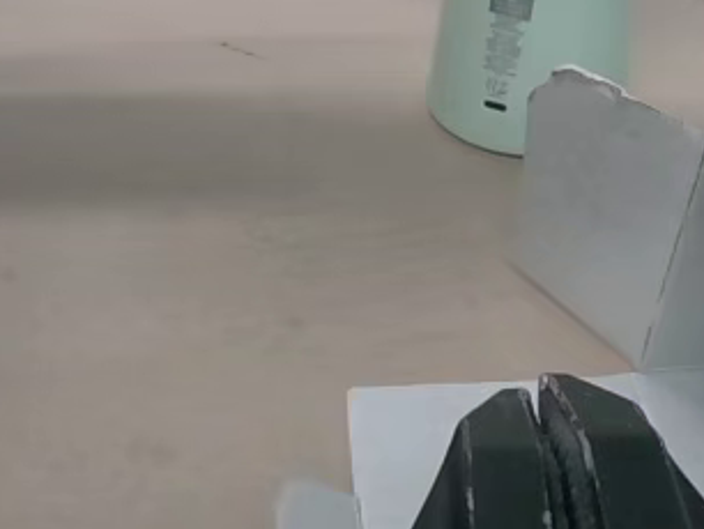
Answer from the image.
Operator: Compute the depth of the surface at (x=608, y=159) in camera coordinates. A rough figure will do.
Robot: 22 cm from the camera.
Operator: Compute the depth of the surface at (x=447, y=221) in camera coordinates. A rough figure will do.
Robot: 31 cm from the camera.
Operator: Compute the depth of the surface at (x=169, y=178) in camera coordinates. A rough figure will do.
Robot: 33 cm from the camera.
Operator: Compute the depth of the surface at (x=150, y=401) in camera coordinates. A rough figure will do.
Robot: 25 cm from the camera.
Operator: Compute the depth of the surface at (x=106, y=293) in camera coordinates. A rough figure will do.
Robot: 28 cm from the camera.
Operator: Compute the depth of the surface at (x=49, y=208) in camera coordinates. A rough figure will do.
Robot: 31 cm from the camera.
